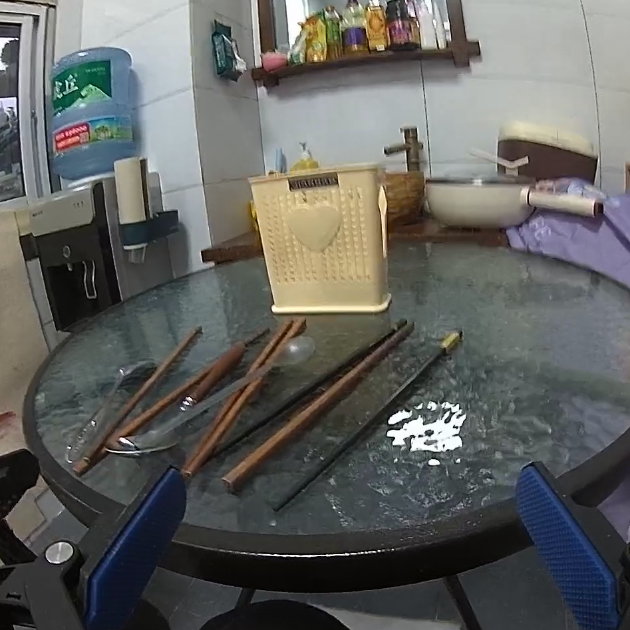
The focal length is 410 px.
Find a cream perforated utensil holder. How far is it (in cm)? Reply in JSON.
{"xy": [320, 222], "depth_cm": 41.3}
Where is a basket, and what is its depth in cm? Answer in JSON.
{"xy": [406, 189], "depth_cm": 97.9}
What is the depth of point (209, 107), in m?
1.027
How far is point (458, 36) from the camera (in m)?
1.007
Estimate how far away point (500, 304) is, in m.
0.440
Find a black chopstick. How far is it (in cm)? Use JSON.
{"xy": [450, 339], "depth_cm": 34.8}
